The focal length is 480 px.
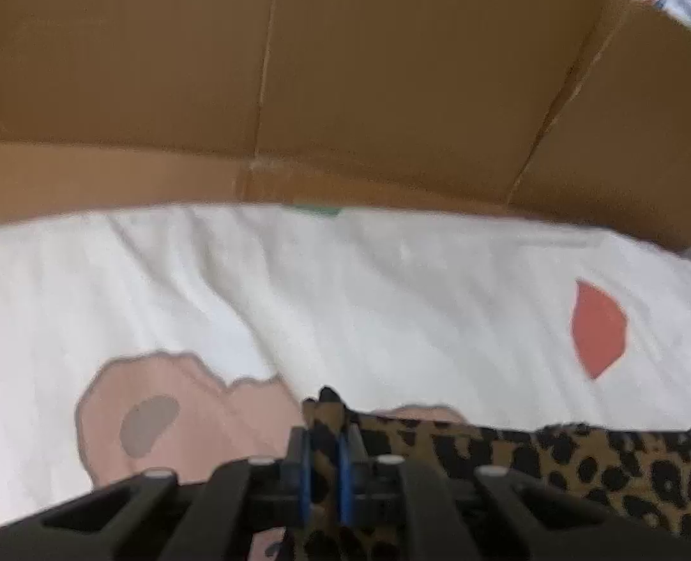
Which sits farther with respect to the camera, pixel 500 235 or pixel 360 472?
pixel 500 235

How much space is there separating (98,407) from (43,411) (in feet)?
0.090

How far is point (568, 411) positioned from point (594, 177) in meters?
0.204

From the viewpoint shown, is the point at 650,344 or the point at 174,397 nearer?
the point at 174,397

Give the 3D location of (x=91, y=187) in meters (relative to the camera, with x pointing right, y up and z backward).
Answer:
(-0.179, 0.069, -0.297)

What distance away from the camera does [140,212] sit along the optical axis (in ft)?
0.873

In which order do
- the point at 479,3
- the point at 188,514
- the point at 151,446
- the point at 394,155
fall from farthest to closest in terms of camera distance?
the point at 394,155 > the point at 479,3 > the point at 151,446 > the point at 188,514

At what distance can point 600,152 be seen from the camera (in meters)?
0.326

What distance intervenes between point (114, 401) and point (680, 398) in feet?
1.183

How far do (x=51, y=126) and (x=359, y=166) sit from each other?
0.819 feet

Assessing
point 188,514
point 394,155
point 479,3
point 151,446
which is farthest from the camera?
point 394,155

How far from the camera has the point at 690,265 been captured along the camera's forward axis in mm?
361

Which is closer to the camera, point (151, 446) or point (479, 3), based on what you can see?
point (151, 446)

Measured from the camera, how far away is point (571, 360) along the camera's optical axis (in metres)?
0.270

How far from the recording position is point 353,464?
0.102 meters

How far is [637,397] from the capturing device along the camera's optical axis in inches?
10.40

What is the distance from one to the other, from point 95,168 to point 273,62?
5.97 inches

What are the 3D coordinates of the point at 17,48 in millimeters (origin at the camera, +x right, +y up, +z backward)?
(-240, 182, -258)

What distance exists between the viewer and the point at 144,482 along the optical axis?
0.080m

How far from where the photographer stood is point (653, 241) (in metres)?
0.374

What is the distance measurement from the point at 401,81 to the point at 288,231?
132mm

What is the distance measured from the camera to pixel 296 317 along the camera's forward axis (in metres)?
0.243

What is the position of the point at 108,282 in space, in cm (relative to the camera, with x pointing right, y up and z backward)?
(-12.4, 0.1, -22.6)
